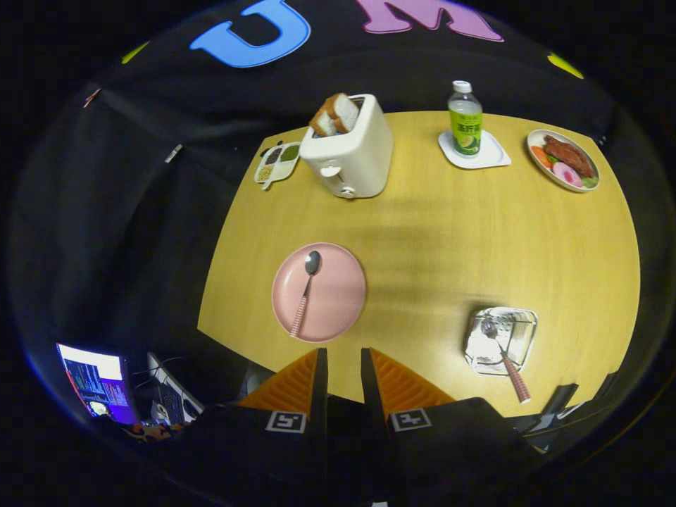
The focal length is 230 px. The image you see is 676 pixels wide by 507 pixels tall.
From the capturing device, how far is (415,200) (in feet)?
1.420

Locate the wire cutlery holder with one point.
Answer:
(501, 339)

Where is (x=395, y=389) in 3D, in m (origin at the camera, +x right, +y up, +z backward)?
(0.026, -0.071, -0.086)

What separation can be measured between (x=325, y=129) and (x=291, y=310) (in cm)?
42.1

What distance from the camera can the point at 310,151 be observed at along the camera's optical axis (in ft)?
1.222

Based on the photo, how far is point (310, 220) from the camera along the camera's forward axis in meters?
0.537

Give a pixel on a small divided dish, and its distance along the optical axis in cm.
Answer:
(277, 163), 66.3 cm

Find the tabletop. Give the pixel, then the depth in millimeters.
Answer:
[451, 239], 376 millimeters

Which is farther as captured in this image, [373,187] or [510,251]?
[373,187]

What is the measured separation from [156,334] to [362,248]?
3.449 ft

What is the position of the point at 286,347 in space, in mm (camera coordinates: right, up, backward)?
(-113, -234, -458)

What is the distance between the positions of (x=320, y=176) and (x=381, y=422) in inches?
17.56

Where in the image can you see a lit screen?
(97, 384)

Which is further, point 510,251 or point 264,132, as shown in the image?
point 264,132

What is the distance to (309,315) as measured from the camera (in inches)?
17.68

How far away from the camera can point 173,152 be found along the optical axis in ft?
2.538

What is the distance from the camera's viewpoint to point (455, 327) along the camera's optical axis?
33.0cm

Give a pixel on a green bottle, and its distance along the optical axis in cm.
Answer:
(465, 118), 29.1 cm

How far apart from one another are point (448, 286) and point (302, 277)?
0.290 metres

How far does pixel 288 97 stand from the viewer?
23.04 inches

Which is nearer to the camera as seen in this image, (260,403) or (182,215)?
(260,403)

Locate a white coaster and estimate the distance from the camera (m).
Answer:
(486, 156), 0.376 m

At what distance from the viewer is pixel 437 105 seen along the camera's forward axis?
0.498 m
